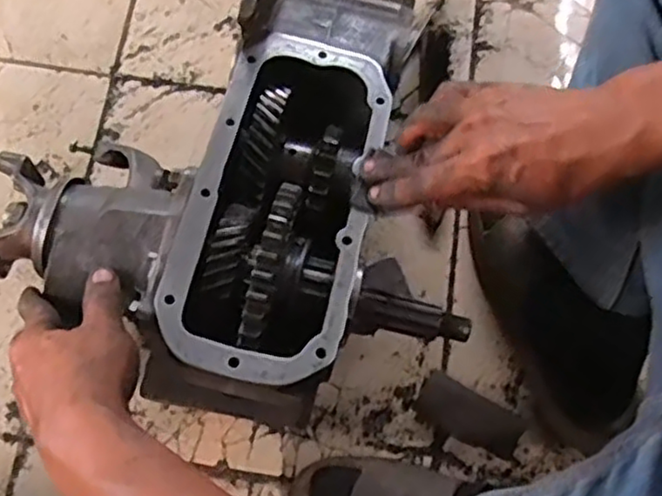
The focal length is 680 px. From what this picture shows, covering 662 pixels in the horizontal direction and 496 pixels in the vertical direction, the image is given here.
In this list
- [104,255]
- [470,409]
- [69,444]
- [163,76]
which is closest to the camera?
[69,444]

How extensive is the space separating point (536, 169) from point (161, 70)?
502 millimetres

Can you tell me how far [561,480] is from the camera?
39.0 cm

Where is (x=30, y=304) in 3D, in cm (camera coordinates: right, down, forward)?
(-20.8, 3.9, 46.2)

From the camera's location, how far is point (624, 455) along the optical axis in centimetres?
41.0

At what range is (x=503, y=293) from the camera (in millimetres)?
674

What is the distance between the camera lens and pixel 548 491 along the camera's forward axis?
384 millimetres

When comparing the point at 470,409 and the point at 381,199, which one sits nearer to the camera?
the point at 381,199

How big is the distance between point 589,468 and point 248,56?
0.373 meters

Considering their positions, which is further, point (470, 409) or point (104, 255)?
point (470, 409)

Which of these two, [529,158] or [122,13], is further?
[122,13]

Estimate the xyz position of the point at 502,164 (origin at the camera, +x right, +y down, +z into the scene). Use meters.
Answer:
(0.102, -0.050, 0.415)

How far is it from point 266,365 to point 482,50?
539mm

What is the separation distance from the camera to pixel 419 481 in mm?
630

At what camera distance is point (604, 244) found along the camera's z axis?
56.6 centimetres

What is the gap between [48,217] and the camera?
47.1 centimetres

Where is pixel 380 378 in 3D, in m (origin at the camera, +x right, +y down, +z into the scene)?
(0.050, 0.134, 0.698)

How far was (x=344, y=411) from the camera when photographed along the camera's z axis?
2.257 feet

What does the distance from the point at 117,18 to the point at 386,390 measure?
20.56 inches

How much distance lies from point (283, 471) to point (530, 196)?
383 millimetres

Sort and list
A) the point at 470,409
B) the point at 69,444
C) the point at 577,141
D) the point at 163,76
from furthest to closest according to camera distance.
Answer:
1. the point at 163,76
2. the point at 470,409
3. the point at 577,141
4. the point at 69,444

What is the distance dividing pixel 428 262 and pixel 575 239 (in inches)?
6.74

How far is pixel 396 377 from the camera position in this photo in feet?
2.285
